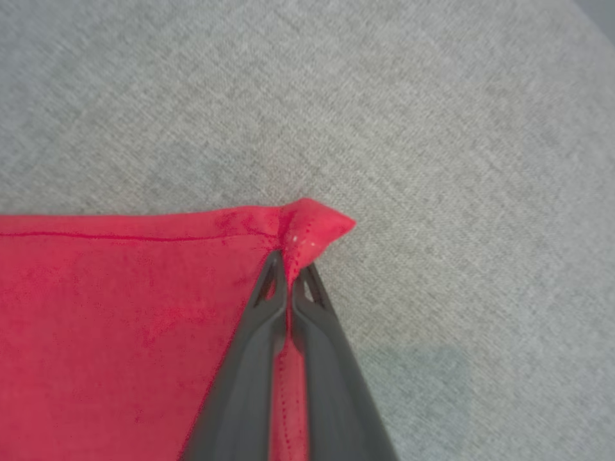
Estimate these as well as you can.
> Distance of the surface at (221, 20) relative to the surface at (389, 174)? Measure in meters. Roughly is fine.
The 3D distance between the surface at (389, 174) and the surface at (221, 20) comes to 0.08 m.
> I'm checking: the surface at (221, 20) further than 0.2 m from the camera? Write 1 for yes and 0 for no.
0
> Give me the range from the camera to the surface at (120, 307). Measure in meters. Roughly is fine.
The surface at (120, 307) sits 0.09 m from the camera.
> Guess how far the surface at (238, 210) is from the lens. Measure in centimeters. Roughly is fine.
Measured from the camera, the surface at (238, 210) is 10 cm away.
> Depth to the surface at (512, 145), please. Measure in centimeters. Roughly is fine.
Seen from the camera, the surface at (512, 145) lies at a depth of 13 cm.
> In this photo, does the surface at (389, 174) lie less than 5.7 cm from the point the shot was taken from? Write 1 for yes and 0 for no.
0
